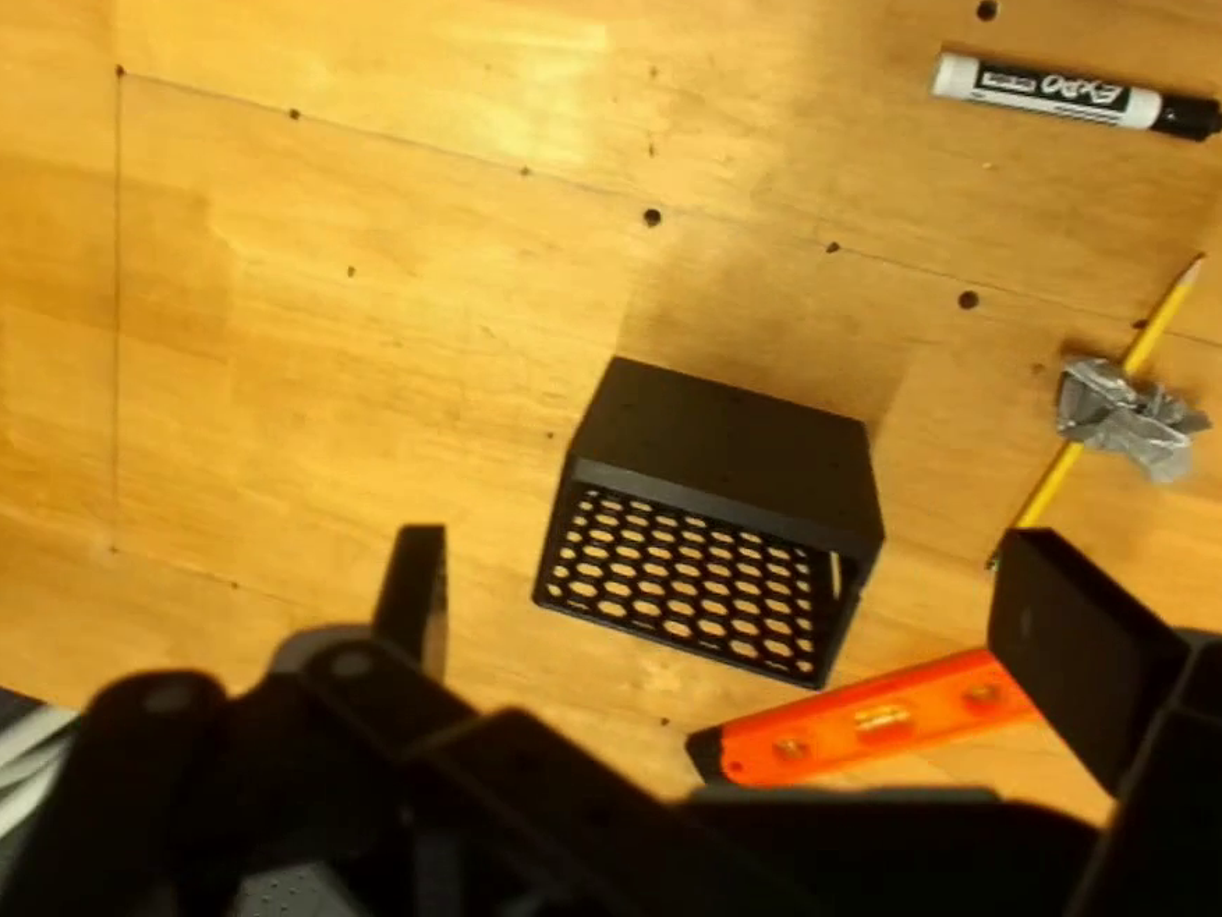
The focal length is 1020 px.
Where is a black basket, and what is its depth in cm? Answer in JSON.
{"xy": [684, 570], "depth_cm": 51.2}
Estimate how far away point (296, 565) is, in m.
0.650
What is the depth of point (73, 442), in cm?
65.4
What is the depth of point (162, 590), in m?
0.681
